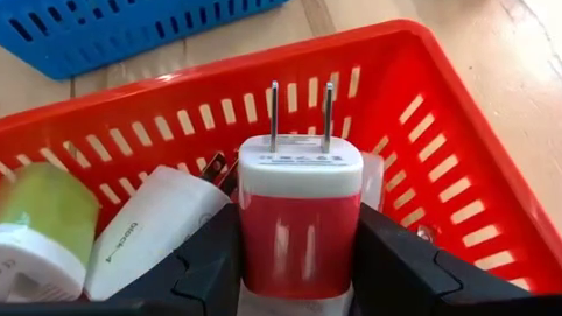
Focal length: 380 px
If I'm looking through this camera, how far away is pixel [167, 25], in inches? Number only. 6.8
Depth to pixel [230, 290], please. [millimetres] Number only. 82
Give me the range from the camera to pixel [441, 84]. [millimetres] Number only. 108
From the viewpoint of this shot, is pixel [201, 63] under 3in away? No.
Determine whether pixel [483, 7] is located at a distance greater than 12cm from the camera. Yes.
